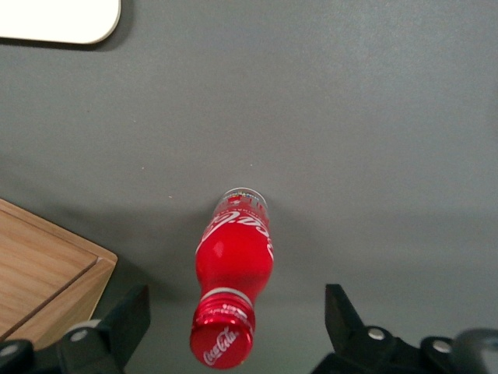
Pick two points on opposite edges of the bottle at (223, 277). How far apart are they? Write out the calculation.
Actual size: about 4.3 cm
Edge pixels: (197, 276), (267, 281)
Size in the image = sqrt((267 - 197)^2 + (281 - 276)^2) = 70 px
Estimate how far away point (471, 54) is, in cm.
27.3
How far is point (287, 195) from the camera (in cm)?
30.0
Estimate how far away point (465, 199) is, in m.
0.30
